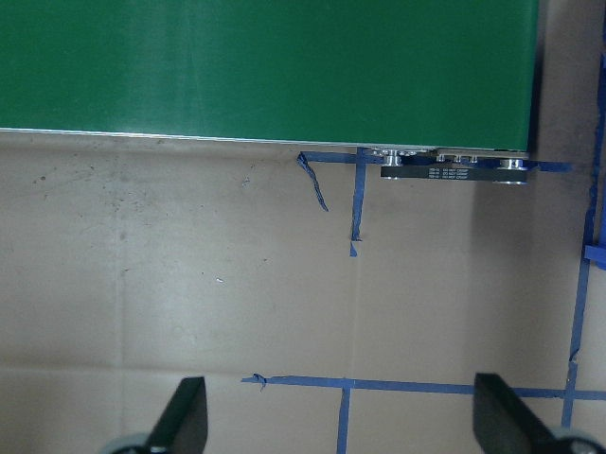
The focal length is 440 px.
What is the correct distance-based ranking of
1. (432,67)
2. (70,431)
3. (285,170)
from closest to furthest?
(432,67) < (285,170) < (70,431)

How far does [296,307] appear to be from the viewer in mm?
466

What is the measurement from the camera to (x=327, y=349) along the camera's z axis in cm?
47.0

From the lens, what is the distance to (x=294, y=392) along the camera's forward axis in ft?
1.558

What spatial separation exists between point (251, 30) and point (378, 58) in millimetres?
110

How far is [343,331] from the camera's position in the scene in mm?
467

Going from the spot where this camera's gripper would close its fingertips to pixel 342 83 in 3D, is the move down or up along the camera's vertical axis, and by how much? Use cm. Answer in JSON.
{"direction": "up", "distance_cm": 18.0}

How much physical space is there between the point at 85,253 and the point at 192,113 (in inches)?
8.01

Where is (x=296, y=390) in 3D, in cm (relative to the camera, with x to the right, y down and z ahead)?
(-0.9, 17.6, 47.4)

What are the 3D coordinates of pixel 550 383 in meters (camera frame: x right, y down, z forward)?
(0.262, 0.167, 0.468)

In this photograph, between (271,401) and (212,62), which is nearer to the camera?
(212,62)

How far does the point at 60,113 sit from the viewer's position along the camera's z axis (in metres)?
0.383

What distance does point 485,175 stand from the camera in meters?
0.381

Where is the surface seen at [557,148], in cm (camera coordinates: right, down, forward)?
(25.5, -8.0, 44.5)

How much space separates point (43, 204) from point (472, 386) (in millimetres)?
494

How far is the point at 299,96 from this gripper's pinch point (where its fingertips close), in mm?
276

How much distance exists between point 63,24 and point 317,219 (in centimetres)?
28.9

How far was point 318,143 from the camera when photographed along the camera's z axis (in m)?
0.382

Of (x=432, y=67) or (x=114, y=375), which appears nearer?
(x=432, y=67)

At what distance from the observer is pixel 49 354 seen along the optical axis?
47.7 centimetres

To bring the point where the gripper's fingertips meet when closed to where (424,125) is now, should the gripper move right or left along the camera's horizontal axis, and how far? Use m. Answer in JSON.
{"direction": "right", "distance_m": 0.091}

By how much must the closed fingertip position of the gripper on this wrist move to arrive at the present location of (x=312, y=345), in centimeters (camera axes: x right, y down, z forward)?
(-0.3, 6.9, 31.0)

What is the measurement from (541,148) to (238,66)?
12.18 inches

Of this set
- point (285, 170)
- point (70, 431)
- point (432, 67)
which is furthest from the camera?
point (70, 431)

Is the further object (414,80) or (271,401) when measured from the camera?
(271,401)

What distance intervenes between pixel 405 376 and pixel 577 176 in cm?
27.2

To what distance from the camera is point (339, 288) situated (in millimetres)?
463
